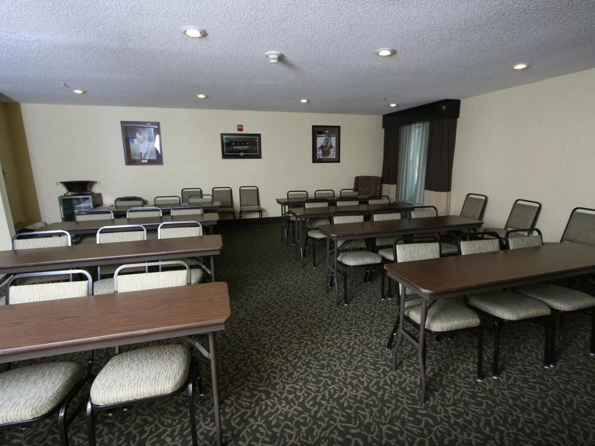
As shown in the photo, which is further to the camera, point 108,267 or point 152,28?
point 108,267

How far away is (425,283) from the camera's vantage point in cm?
199

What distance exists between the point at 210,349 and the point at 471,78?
4.53 m

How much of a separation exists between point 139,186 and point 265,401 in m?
6.17

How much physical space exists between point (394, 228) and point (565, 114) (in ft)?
9.26

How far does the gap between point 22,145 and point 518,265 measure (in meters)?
8.30

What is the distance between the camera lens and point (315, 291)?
3.79m

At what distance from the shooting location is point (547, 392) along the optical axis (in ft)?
6.78

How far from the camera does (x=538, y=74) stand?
12.6 feet

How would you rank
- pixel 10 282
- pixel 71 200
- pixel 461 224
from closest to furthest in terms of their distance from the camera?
pixel 10 282, pixel 461 224, pixel 71 200

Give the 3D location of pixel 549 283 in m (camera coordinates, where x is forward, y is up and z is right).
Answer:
(3.36, -0.68, 2.83)

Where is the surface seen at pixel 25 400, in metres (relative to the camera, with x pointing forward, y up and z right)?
(1.51, -0.84, -1.28)

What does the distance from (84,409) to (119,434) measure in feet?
1.18

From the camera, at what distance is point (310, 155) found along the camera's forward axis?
7673 millimetres

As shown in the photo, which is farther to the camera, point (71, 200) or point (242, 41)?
point (71, 200)

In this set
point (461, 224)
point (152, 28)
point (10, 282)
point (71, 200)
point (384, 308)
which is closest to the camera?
point (10, 282)

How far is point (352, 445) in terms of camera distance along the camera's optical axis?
175cm

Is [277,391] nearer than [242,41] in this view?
Yes

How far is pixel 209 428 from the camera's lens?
6.23 feet

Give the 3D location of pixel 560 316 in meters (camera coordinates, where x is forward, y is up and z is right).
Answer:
(2.93, -0.92, 2.58)

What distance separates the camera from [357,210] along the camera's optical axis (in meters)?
4.63

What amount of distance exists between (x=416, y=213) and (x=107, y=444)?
4.10 meters

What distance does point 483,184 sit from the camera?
17.3ft
